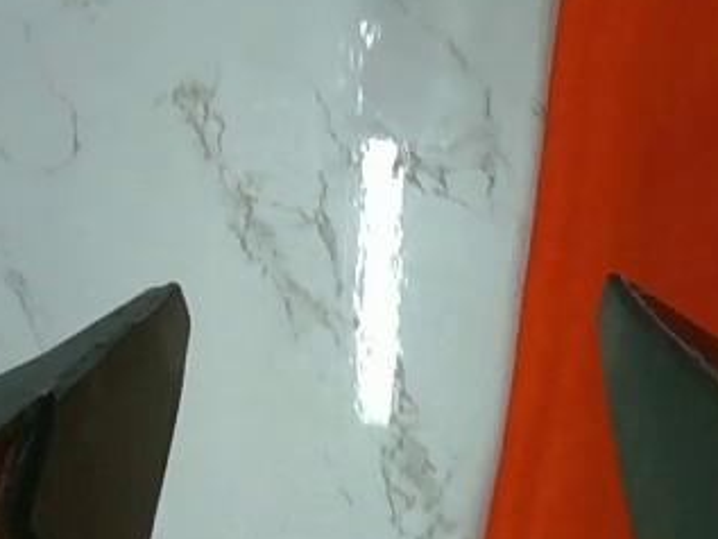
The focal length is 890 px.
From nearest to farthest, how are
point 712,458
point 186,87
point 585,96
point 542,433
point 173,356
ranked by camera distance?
point 712,458 → point 173,356 → point 585,96 → point 186,87 → point 542,433

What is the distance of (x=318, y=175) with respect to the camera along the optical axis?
0.814ft

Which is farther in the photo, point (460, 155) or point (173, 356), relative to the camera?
point (460, 155)

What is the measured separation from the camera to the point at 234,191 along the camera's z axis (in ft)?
0.836

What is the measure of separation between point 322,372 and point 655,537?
163 millimetres

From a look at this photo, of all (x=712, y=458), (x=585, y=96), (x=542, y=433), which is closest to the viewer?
(x=712, y=458)

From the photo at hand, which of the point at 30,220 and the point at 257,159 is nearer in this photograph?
the point at 257,159

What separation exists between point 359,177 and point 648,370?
138mm

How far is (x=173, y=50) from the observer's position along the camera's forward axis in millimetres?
241

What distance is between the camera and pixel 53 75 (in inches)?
9.86

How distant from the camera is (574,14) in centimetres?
21.6

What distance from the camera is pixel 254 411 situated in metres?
0.284

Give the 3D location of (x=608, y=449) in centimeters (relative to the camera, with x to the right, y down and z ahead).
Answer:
(7.4, 5.3, 26.4)

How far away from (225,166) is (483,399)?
103 millimetres

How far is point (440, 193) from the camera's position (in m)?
0.244

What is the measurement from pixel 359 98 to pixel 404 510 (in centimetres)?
13.4

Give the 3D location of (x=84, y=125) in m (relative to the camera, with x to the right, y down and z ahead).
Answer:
(-0.078, -0.042, 0.255)

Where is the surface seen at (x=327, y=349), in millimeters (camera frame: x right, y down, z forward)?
(-9, 24, 270)

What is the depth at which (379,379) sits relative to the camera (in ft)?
0.890

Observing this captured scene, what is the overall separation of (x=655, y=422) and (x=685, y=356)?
14mm

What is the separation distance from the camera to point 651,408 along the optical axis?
11.9cm

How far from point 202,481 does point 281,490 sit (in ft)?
0.087
